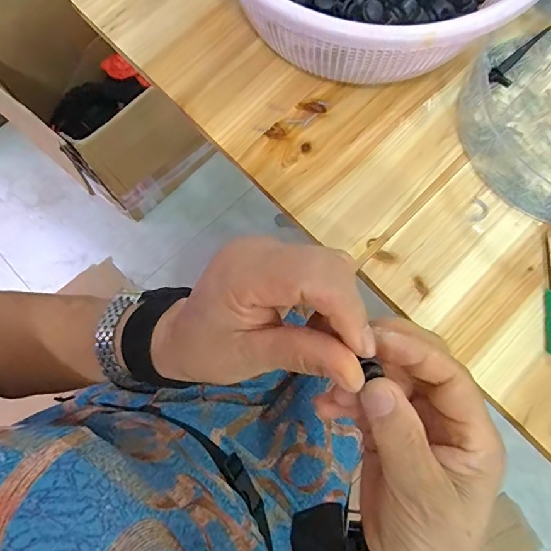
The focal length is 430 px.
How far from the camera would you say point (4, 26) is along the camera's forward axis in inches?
37.59

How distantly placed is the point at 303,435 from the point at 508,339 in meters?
0.29

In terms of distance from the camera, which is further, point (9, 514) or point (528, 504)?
point (528, 504)

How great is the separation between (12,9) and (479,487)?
3.928 ft

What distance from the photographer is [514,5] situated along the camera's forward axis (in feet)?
0.94

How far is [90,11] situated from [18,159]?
39.37 inches

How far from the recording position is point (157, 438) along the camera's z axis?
36.7cm

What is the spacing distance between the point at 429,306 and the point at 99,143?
28.45 inches

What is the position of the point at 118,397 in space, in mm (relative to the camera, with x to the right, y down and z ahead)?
(-166, 129, 458)

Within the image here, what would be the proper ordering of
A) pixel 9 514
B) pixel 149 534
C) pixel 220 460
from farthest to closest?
pixel 220 460 → pixel 149 534 → pixel 9 514

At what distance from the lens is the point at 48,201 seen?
1202 mm

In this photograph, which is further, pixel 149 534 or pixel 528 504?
pixel 528 504

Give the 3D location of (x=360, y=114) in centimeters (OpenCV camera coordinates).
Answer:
(7.5, -14.3, 38.3)

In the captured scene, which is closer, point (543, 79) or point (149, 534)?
point (149, 534)

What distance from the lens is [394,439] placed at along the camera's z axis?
18.8 cm

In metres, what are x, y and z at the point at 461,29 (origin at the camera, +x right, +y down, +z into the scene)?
(0.122, -0.160, 0.282)

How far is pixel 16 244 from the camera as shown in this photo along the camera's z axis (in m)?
1.16

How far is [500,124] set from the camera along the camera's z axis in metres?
0.37

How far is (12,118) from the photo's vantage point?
117.2 centimetres

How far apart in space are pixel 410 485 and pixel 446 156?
0.28 meters

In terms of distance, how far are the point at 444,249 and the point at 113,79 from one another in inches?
45.24

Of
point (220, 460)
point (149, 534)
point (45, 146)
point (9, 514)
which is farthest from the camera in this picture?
point (45, 146)

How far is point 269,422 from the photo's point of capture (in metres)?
0.57
